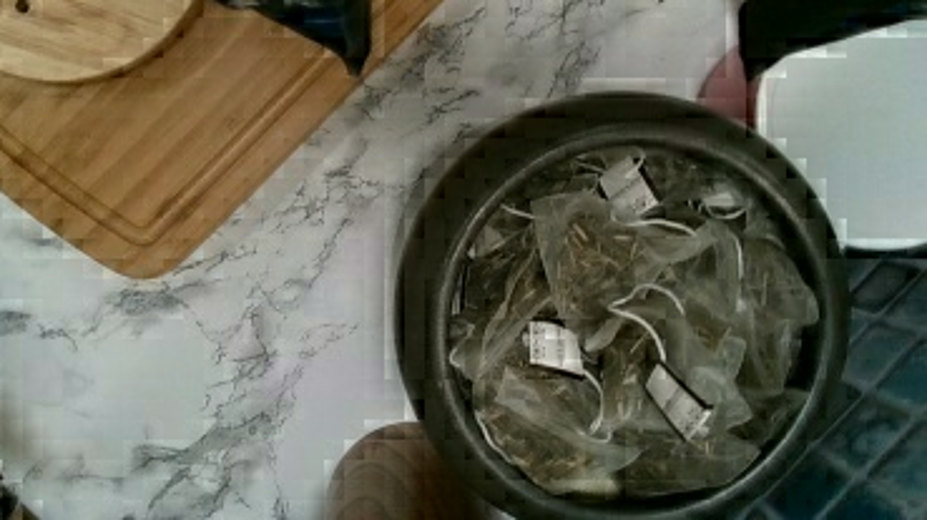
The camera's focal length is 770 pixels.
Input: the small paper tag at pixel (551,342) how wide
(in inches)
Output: 0.7 in wide.
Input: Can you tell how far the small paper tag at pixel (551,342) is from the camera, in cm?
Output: Somewhere near 25.1 cm.
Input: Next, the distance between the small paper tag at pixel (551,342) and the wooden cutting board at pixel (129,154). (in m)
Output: Approximately 0.234 m.
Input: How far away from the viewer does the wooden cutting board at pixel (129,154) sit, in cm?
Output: Looks like 38.0 cm.
